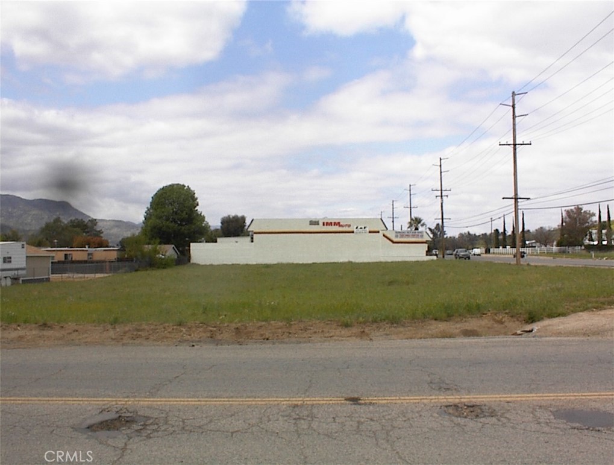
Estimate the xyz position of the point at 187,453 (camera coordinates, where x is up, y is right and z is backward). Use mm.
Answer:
(-2297, -1239, -5570)

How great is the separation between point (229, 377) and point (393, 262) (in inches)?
2509

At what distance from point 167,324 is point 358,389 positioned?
912 centimetres

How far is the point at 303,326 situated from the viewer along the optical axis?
49.0 ft

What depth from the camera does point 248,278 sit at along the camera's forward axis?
137 feet

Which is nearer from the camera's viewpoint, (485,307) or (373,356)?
(373,356)

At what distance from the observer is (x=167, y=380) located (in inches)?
340

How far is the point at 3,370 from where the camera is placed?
32.7 feet

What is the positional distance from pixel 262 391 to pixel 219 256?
72.6 metres

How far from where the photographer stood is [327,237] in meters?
76.6

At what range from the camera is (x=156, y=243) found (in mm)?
77812

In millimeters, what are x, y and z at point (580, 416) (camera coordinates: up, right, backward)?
(-2205, 3282, -6434)

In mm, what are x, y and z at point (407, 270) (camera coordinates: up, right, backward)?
(-3336, 8842, -47125)

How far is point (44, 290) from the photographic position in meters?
37.1

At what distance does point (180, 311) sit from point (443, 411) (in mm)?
13403

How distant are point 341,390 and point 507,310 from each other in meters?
10.5

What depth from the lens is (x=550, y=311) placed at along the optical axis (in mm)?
15891

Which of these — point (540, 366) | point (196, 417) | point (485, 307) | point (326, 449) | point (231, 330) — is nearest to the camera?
point (326, 449)

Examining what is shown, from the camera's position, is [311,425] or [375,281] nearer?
[311,425]

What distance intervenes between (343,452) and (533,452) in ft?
6.31

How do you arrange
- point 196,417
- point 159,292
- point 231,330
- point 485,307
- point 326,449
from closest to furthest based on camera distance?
point 326,449
point 196,417
point 231,330
point 485,307
point 159,292

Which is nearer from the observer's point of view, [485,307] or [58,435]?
[58,435]

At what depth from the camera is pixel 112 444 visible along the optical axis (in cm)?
586
